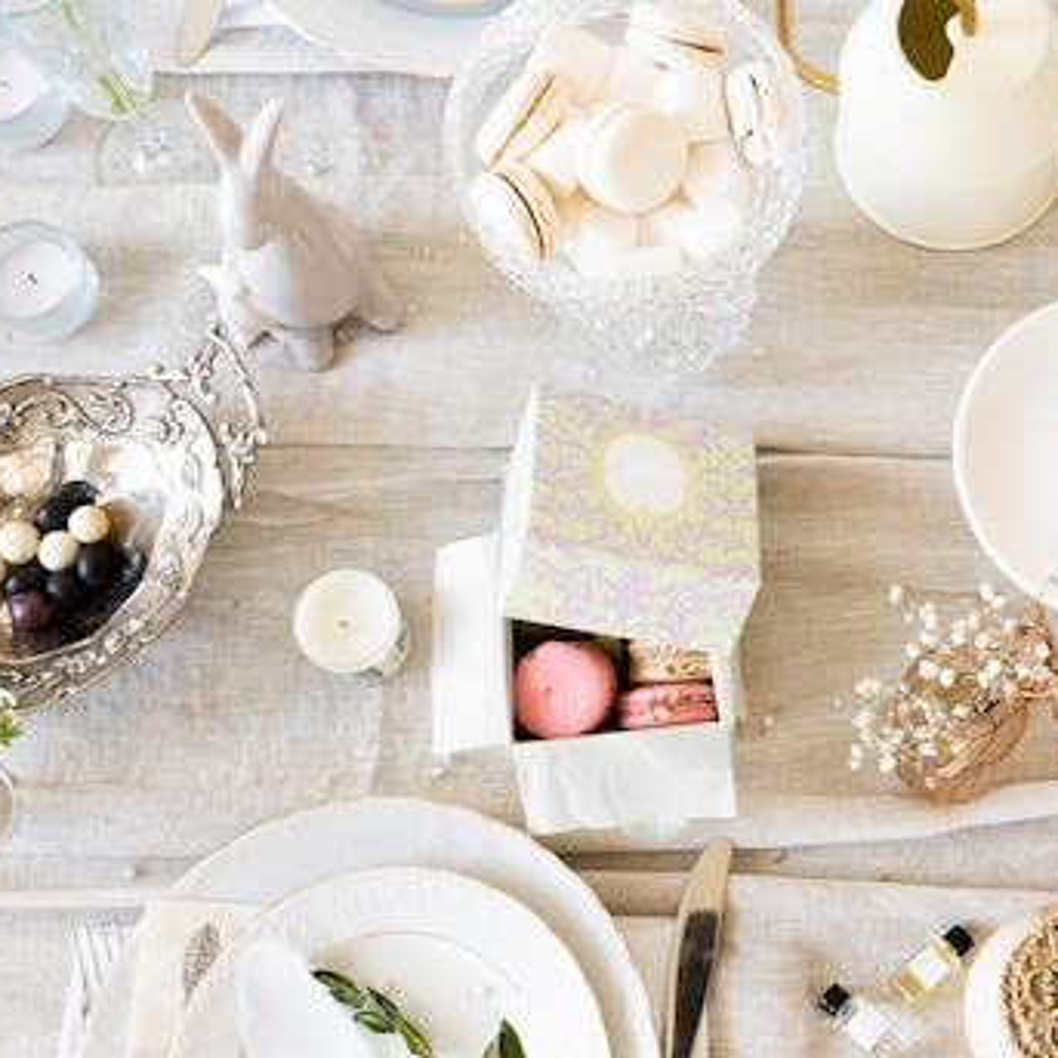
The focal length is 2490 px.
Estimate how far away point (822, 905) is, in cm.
108.5
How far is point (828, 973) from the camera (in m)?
1.083
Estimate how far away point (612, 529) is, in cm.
101.5
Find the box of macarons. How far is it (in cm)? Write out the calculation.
Location: (606, 615)
Endpoints: (578, 828), (630, 405)
Apparent size = sqrt((630 - 578)^2 + (828 - 405)^2) = 426 px
True size: about 17.9 cm
Depth = focal length * true size / apparent size = 2490 * 17.9 / 426 = 104.6 cm
